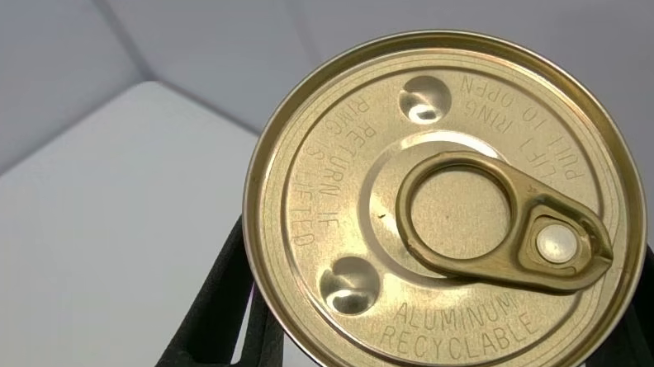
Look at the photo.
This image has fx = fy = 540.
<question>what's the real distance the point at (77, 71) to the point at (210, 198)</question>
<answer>About 11.5 inches.</answer>
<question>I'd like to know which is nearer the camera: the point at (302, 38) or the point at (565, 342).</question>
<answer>The point at (565, 342).</answer>
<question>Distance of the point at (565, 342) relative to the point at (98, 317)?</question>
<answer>About 16.4 inches.</answer>
